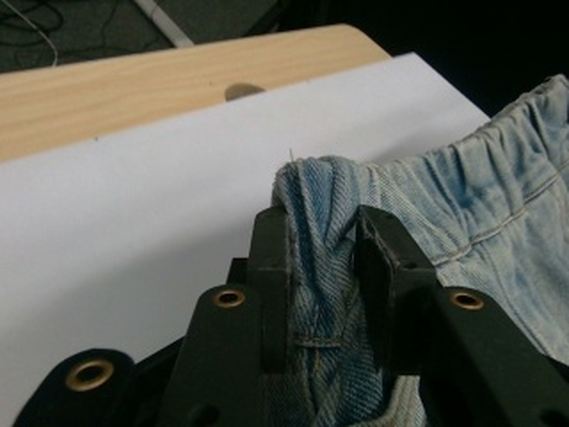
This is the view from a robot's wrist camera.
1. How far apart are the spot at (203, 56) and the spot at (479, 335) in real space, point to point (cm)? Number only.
37.0
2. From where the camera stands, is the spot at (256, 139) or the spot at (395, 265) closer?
spot at (395, 265)
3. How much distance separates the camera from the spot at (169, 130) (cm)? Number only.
27.2
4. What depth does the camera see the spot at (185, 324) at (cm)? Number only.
19.8
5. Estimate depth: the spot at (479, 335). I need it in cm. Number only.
6.0
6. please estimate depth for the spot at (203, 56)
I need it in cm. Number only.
37.1
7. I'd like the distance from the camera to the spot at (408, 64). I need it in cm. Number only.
45.4
